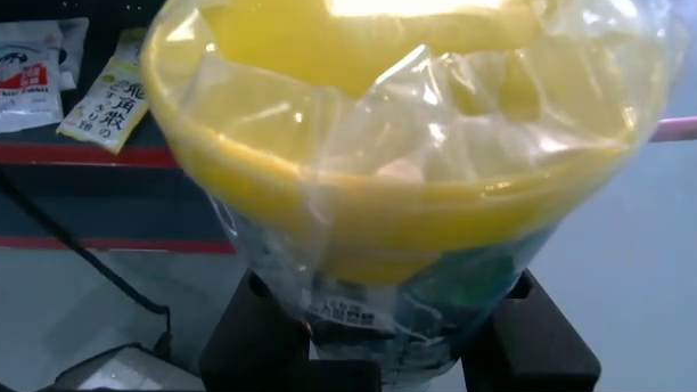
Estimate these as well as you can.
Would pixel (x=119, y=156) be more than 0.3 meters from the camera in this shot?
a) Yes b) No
a) Yes
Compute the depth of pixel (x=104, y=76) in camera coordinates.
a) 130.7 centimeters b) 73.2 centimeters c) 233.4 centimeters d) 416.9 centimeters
b) 73.2 centimeters
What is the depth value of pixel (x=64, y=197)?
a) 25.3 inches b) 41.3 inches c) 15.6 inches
b) 41.3 inches
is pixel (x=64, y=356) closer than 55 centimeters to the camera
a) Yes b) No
b) No
